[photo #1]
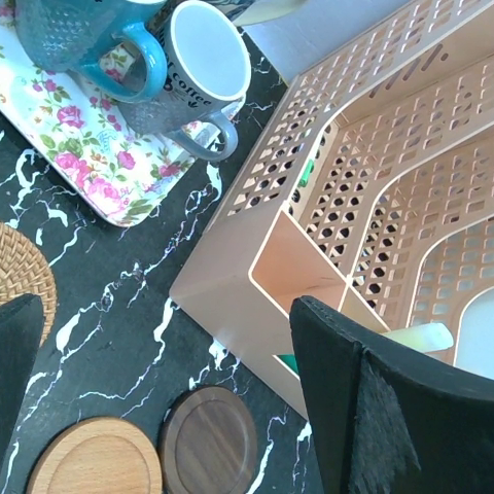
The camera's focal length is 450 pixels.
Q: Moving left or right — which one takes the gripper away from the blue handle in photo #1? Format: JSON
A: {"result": "right"}
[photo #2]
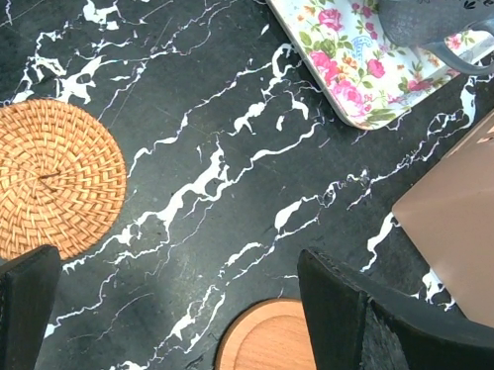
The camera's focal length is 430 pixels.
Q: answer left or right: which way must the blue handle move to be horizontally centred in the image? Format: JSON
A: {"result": "left"}
